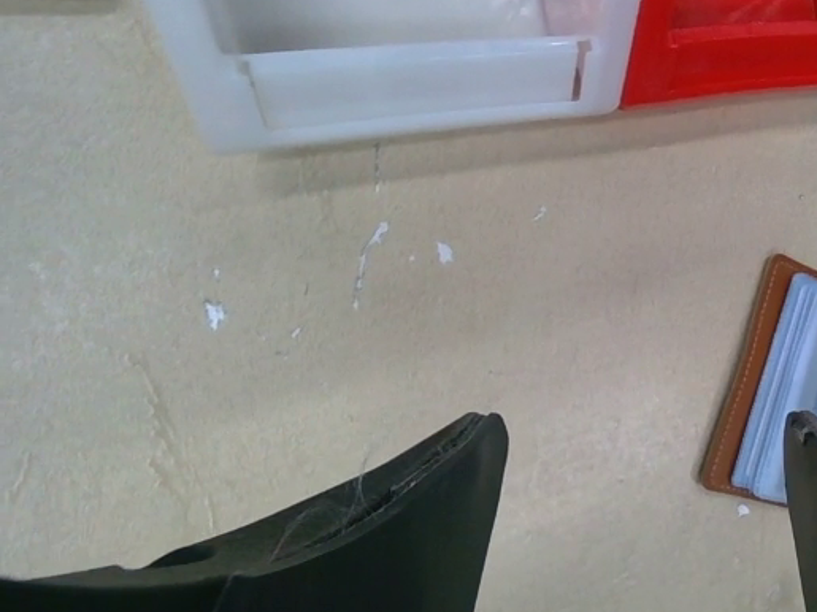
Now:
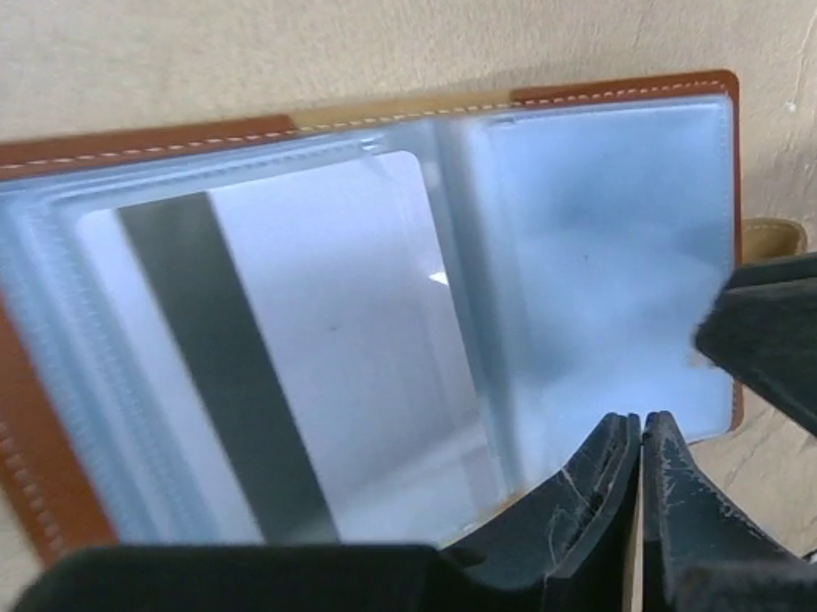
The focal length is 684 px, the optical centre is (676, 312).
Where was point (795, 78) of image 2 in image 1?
out of view
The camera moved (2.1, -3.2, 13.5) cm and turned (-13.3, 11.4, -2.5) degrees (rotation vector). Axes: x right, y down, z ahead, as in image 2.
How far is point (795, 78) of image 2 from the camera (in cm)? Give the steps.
Match in image 1: out of view, so can't triangulate
Depth: about 20.1 cm
